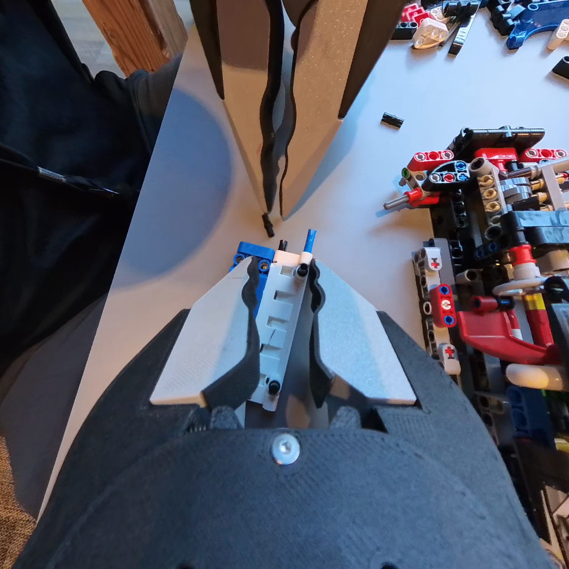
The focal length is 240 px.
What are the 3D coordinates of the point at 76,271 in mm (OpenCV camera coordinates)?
(-174, -11, 200)

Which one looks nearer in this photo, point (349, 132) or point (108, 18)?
point (349, 132)

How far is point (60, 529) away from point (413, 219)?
197 mm

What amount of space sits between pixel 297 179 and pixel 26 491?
0.29m

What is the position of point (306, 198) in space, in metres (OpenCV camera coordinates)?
(0.016, -0.061, 0.170)

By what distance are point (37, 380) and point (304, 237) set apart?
9.57 inches

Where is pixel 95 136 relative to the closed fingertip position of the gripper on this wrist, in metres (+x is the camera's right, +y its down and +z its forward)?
(-0.163, -0.113, 0.053)

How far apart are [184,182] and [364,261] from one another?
0.14m

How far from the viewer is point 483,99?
186mm

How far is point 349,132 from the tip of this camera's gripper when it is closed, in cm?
11.9

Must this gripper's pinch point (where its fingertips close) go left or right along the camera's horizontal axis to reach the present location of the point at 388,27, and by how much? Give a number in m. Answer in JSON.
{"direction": "right", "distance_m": 0.041}

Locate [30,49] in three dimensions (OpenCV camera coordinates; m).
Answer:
(-0.188, -0.174, 0.177)

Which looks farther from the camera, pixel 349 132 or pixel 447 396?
pixel 349 132

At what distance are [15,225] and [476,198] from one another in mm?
297

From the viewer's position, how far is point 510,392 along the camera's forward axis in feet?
0.31

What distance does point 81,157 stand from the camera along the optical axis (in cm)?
19.2

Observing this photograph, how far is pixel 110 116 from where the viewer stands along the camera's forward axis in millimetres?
233

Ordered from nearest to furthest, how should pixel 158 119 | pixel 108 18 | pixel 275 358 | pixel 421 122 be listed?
pixel 275 358, pixel 421 122, pixel 158 119, pixel 108 18

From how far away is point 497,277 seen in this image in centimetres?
12.2

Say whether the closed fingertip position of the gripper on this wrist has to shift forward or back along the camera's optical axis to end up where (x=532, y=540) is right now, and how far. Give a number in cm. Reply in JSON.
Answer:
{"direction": "back", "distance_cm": 11.1}

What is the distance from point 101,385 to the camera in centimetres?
14.3

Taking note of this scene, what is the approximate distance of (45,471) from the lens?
174 mm

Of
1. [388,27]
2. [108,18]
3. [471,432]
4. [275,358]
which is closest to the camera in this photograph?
[471,432]

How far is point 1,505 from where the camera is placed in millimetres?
715

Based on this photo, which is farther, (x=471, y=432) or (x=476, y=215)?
(x=476, y=215)

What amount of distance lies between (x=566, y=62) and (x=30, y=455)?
501 mm

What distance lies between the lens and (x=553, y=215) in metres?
0.10
